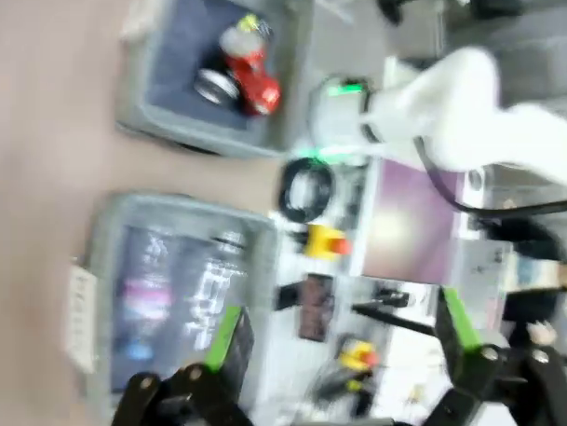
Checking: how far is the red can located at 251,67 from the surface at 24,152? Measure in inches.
Around 11.5 in.
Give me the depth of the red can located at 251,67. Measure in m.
It's roughly 0.394 m from the lens.
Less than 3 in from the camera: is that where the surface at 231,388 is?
no
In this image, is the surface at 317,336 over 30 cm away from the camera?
yes
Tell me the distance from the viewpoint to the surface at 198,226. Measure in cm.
Depth: 42.6 cm.
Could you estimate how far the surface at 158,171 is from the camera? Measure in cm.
The camera is 40.7 cm from the surface at 158,171.
